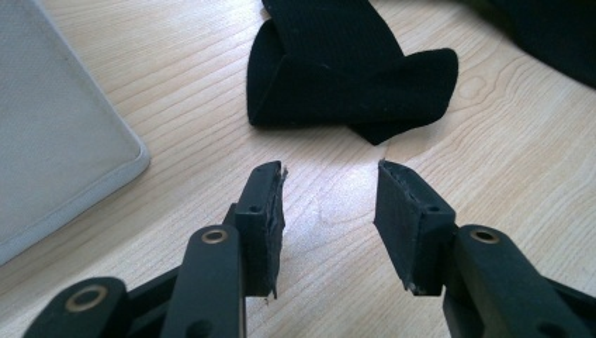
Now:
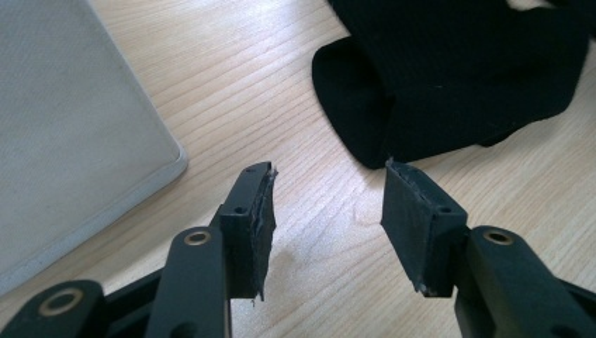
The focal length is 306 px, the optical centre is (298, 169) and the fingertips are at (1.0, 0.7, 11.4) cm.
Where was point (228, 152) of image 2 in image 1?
[193, 150]
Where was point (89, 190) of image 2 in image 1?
[36, 190]
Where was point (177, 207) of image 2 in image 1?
[137, 207]
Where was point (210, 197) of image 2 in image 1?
[172, 197]
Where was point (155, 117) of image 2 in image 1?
[110, 114]
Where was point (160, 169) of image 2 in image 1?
[119, 168]
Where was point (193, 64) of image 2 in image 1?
[159, 57]
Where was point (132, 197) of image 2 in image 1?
[88, 197]
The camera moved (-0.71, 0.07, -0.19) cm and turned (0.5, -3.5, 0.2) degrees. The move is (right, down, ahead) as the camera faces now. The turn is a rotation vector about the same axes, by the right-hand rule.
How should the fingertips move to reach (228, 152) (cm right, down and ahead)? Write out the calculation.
Match in image 1: (193, 150)
Lens distortion: small
Corrected for the turn = (193, 150) rotated by (-0.5, 3.5, -0.2) degrees = (213, 153)
Disparity in x = 213 - 228 = -15 px
Pixels from centre = 213 - 298 = -85 px
Depth = (focal length · move right - pixels from centre · move ahead) / disparity = (306 · (-0.71) - (-85) · (-0.19)) / (-15) = (-217.26 - 16.15) / (-15) = -233.41 / (-15) = 15.6 cm
Right of the camera = (x - centre x) · depth / focal length = (228 - 298) · 15.6 / 306 = -3.6 cm
Down from the camera = (y - centre y) · depth / focal length = (152 - 169) · 15.6 / 306 = -0.9 cm
From the fingertips = (right, down, depth) - fingertips = (-3.6, -0.9, 15.6) - (1.0, 0.7, 11.4) = (-4.6, -1.6, 4.2) cm
If I closed now, would that point be between the fingertips? no
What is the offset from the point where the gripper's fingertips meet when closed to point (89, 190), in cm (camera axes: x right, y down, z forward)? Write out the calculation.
Match in image 1: (36, 190)
Lens distortion: small
Corrected for the turn = (36, 190) rotated by (-0.5, 3.5, -0.2) degrees = (67, 192)
Disparity in x = 67 - 89 = -22 px
Pixels from centre = 67 - 298 = -231 px
Depth = (focal length · move right - pixels from centre · move ahead) / disparity = (306 · (-0.71) - (-231) · (-0.19)) / (-22) = (-217.26 - 43.89) / (-22) = -261.15 / (-22) = 11.9 cm
Right of the camera = (x - centre x) · depth / focal length = (89 - 298) · 11.9 / 306 = -8.1 cm
Down from the camera = (y - centre y) · depth / focal length = (190 - 169) · 11.9 / 306 = 0.8 cm
From the fingertips = (right, down, depth) - fingertips = (-8.1, 0.8, 11.9) - (1.0, 0.7, 11.4) = (-9.1, 0.1, 0.5) cm
If I closed now, would that point be between the fingertips? no
